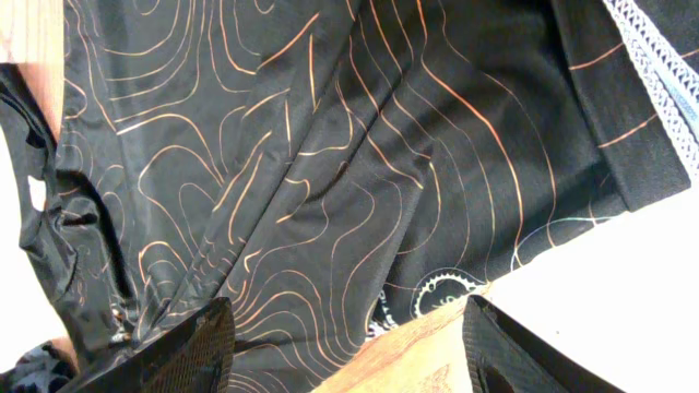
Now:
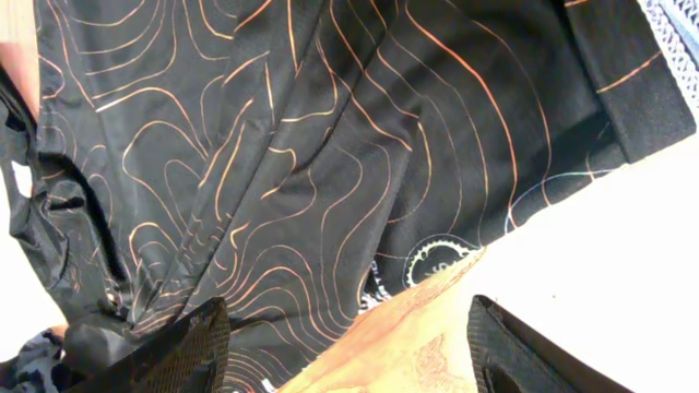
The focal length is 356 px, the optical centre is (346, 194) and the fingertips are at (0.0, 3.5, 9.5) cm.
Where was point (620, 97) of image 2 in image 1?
[621, 152]
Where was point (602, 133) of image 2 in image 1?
[603, 183]
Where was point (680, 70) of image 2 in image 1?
[675, 131]
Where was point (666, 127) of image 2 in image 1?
[663, 181]
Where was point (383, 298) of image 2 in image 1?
[390, 327]
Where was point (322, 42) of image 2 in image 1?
[341, 83]
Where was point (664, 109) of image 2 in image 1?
[661, 166]
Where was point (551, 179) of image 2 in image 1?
[555, 222]
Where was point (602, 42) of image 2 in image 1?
[603, 102]
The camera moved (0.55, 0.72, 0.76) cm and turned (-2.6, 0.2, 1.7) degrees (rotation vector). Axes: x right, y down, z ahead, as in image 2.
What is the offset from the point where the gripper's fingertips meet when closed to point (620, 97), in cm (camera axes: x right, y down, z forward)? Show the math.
In image 1: (621, 152)
Lens distortion: small
With the camera's turn undone = (621, 152) rotated by (2.6, -0.2, -1.7) degrees = (619, 127)
Parallax in y = 127 - 97 = 30 px
Pixels from centre = 127 - 194 = -67 px
Depth = (focal length · move down - pixels from centre · move ahead) / parallax = (356 · 0.72 - (-67) · 0.76) / 30 = (256.32 - (-50.92)) / 30 = 307.24 / 30 = 10.2 cm
Right of the camera ≈ 8.0 cm
Down from the camera ≈ -2.8 cm
Offset = (right, down, depth) - fingertips = (8.0, -2.8, 10.2) - (0.0, 3.5, 9.5) = (8.0, -6.3, 0.7) cm
If I closed now, would that point be between the fingertips? no
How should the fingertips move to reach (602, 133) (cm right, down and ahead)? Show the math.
In image 1: (603, 183)
Lens distortion: small
With the camera's turn undone = (603, 183) rotated by (2.6, -0.2, -1.7) degrees = (601, 159)
Parallax in y = 159 - 133 = 26 px
Pixels from centre = 159 - 194 = -35 px
Depth = (focal length · move down - pixels from centre · move ahead) / parallax = (356 · 0.72 - (-35) · 0.76) / 26 = (256.32 - (-26.6)) / 26 = 282.92 / 26 = 10.9 cm
Right of the camera = (x - centre x) · depth / focal length = (602 - 346) · 10.9 / 356 = 7.8 cm
Down from the camera = (y - centre y) · depth / focal length = (133 - 194) · 10.9 / 356 = -1.9 cm
Offset = (right, down, depth) - fingertips = (7.8, -1.9, 10.9) - (0.0, 3.5, 9.5) = (7.8, -5.4, 1.4) cm
If I closed now, would that point be between the fingertips? no
